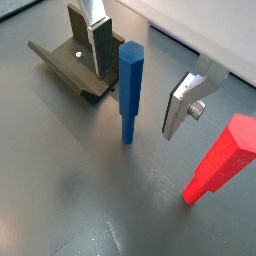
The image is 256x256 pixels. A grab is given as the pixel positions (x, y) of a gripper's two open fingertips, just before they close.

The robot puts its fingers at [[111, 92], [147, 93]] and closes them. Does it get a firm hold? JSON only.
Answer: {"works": true}

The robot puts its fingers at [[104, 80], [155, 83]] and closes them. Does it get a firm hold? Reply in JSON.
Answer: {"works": true}

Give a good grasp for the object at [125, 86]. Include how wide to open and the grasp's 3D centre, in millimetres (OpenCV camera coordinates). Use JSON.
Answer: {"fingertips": [[107, 85], [152, 89]], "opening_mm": 43, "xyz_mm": [4, -29, 149]}

